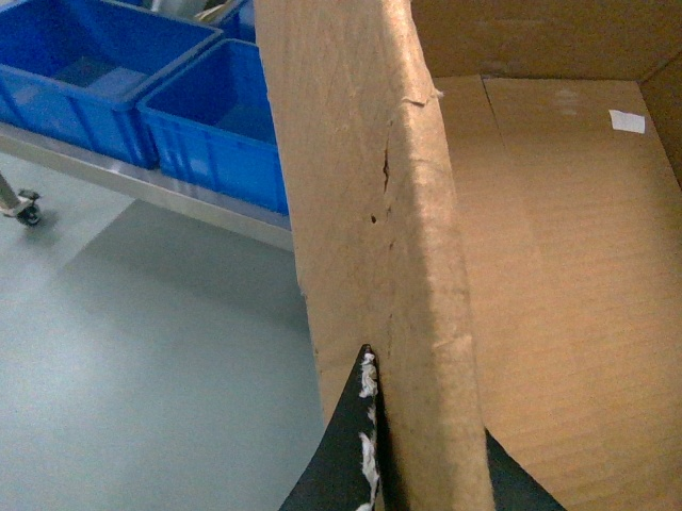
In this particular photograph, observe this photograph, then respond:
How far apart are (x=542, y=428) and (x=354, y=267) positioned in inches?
7.86

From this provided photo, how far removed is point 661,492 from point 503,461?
26.5cm

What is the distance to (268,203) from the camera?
0.830 metres

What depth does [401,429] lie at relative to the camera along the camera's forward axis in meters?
0.072

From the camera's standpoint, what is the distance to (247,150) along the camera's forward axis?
2.453 ft

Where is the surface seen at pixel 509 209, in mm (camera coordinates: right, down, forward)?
(105, -38, 283)

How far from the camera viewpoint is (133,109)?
0.777m

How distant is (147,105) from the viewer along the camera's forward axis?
779mm

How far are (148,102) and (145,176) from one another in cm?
14.5

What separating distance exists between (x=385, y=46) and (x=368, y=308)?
0.052 metres

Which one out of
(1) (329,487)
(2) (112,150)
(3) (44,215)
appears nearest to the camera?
(1) (329,487)

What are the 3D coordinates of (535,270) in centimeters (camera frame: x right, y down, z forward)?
(11.7, 0.3, 27.2)

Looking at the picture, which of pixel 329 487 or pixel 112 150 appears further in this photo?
pixel 112 150

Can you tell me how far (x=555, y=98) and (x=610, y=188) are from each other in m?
0.079

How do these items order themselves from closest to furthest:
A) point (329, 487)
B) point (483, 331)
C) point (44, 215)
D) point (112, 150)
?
1. point (329, 487)
2. point (483, 331)
3. point (112, 150)
4. point (44, 215)

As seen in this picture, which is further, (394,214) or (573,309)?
(573,309)

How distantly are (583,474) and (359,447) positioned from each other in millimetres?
235

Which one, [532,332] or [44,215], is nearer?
[532,332]

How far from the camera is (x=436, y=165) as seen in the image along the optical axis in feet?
0.204

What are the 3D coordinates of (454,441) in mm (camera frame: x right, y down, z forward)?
(14, 24, 57)

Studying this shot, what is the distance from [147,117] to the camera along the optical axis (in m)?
0.776

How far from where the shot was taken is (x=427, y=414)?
0.062m

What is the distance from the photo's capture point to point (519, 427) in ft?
0.791
